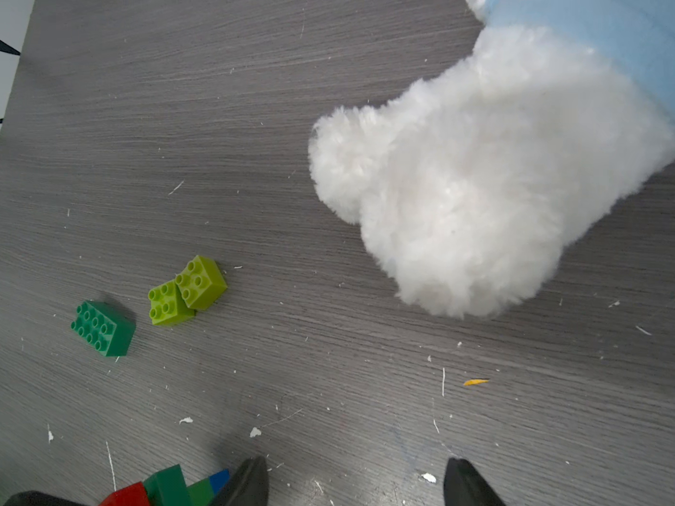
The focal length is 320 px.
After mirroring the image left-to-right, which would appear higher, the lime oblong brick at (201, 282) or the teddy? The teddy.
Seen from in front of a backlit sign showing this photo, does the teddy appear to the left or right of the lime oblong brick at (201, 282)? Right.
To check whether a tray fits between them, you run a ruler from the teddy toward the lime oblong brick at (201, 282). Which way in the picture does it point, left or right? Left.
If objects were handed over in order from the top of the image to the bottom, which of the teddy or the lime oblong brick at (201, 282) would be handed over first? The teddy.
